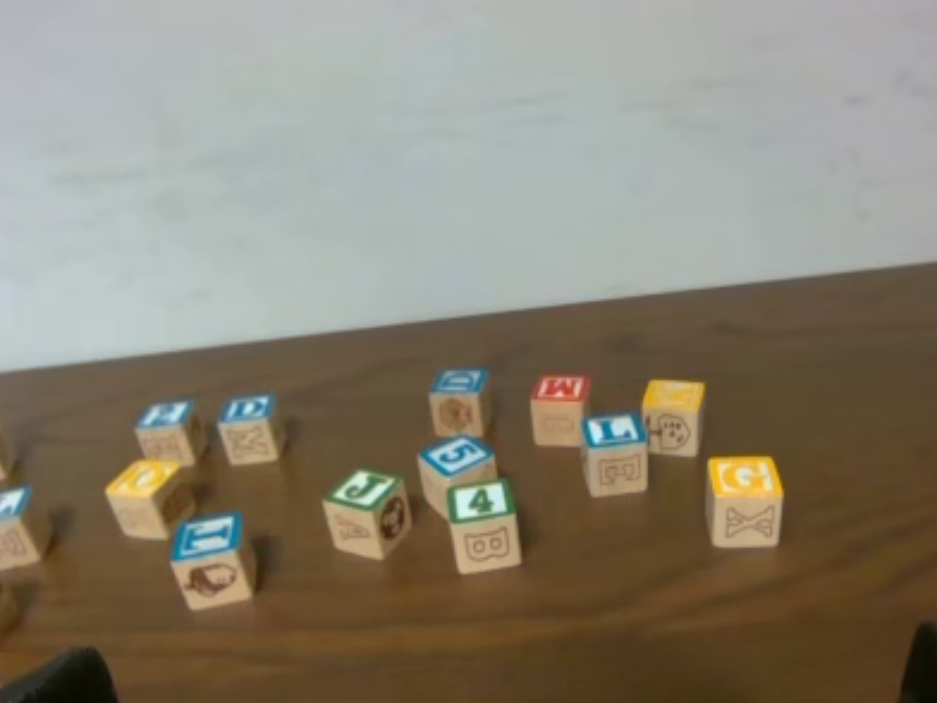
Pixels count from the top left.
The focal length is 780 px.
Is the wooden cube near <369, 515> more than 17 mm in width? Answer yes or no.
Answer: Yes
